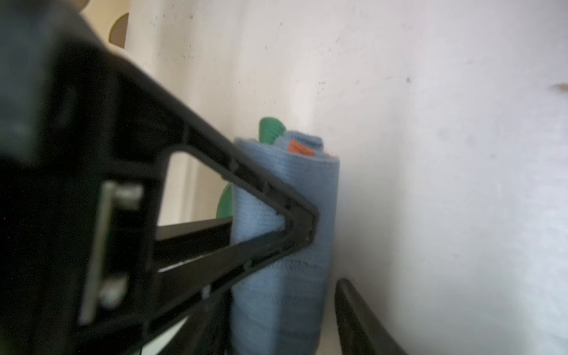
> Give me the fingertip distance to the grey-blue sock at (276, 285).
Approx. 1.9 centimetres
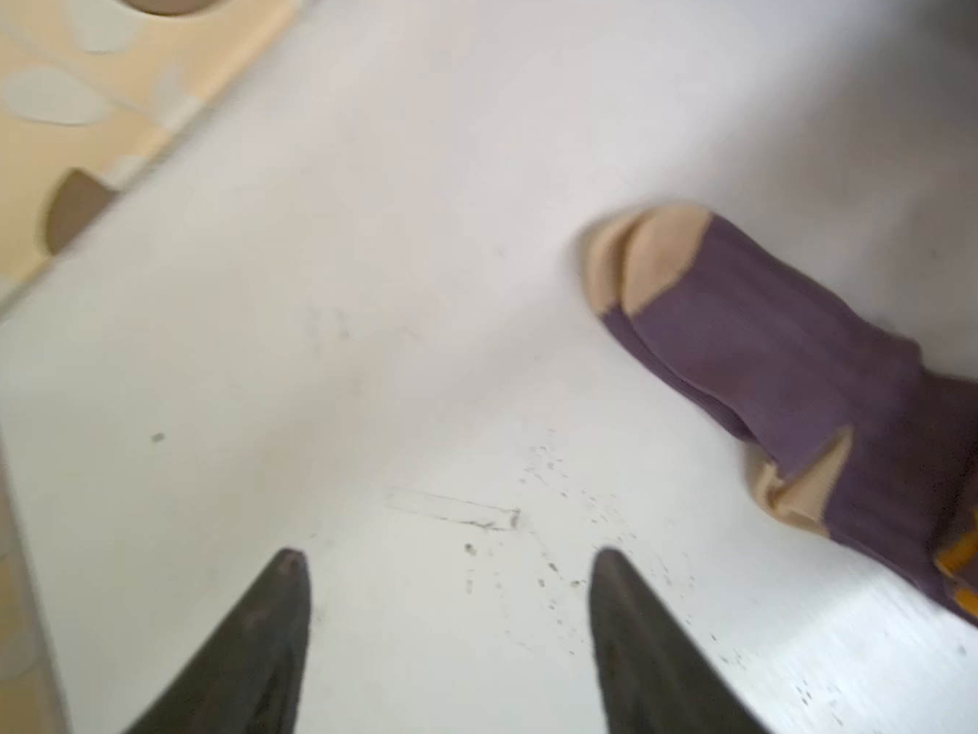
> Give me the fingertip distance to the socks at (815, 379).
Approx. 25.2 centimetres
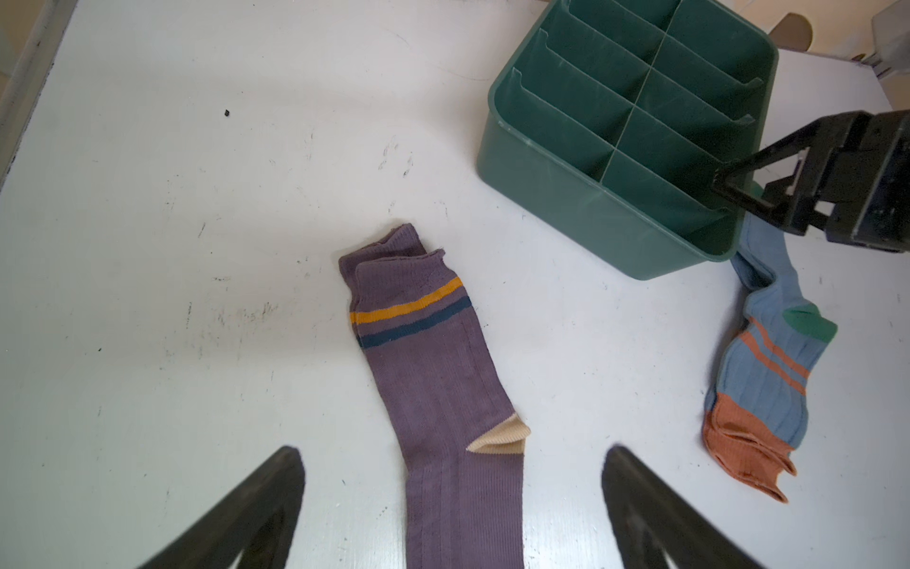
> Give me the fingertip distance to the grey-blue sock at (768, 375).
Approx. 39.3 centimetres
